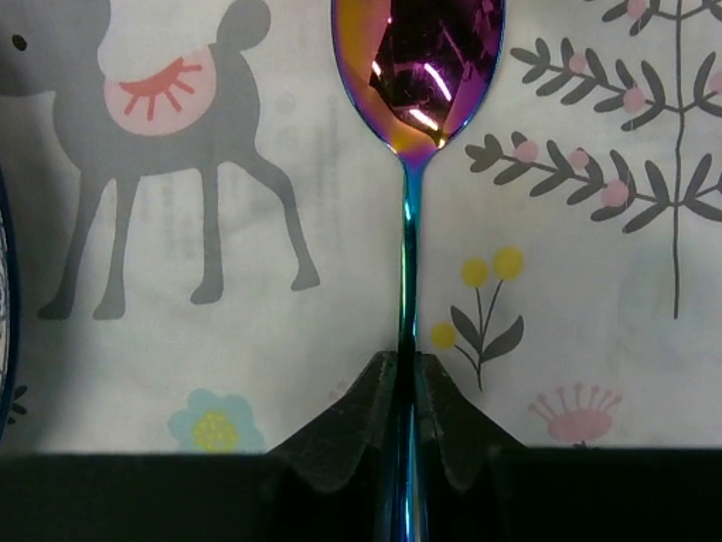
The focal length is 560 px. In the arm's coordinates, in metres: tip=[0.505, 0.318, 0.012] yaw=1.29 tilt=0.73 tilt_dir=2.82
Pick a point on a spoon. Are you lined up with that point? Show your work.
Spoon: at (416, 20)
Where the gripper would land if lowered straight down: (404, 361)
Error right in the picture ~ 0.003 m
Error up in the picture ~ 0.082 m
Picture right, in the arm's axes = (cos(yaw), sin(yaw)) = (cos(1.29), sin(1.29)) = (0.277, 0.961)
Picture up, in the arm's axes = (-sin(yaw), cos(yaw)) = (-0.961, 0.277)
Move = error right * picture right + error up * picture up = 0.003 * (0.277, 0.961) + 0.082 * (-0.961, 0.277) = (-0.078, 0.026) m
Goal = tip + move = (0.505, 0.318) + (-0.078, 0.026) = (0.427, 0.344) m
Length of the move = sqrt((-0.078)**2 + 0.026**2) = 0.082 m
Lined up (within 0.02 m)? 0.082 >= 0.02, so no
